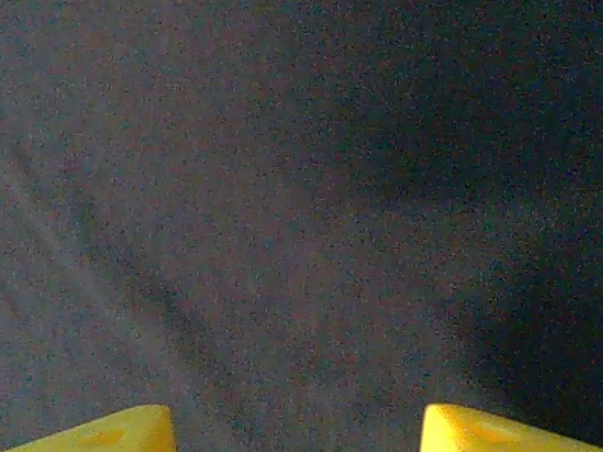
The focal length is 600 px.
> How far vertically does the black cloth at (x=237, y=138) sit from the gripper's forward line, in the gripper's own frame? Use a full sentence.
The gripper's vertical error to the black cloth at (x=237, y=138), expressed in its own frame, is 0.025 m up.
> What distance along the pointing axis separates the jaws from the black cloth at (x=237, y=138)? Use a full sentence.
The remaining forward travel before the fingers are even with the black cloth at (x=237, y=138) is 0.068 m.
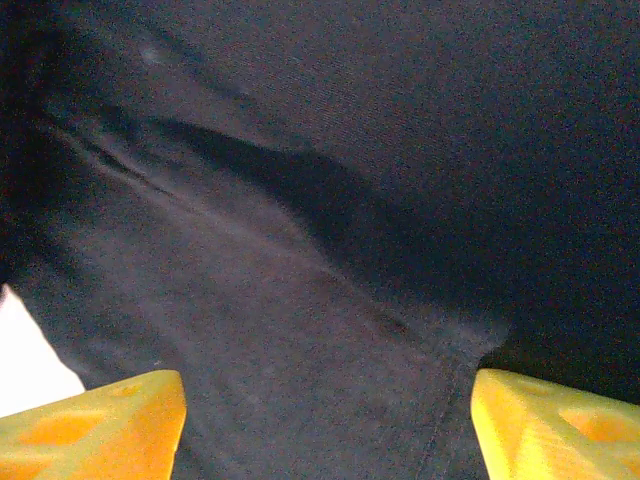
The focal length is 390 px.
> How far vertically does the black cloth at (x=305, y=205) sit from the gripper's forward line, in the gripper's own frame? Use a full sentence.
The gripper's vertical error to the black cloth, expressed in its own frame, is 0.025 m up.
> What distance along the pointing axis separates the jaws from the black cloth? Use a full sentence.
The remaining forward travel before the fingers are even with the black cloth is 0.058 m.
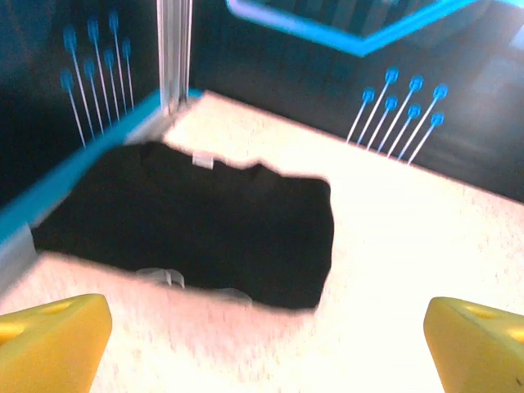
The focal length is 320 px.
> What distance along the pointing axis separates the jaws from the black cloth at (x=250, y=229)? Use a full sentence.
The remaining forward travel before the fingers are even with the black cloth is 0.220 m.
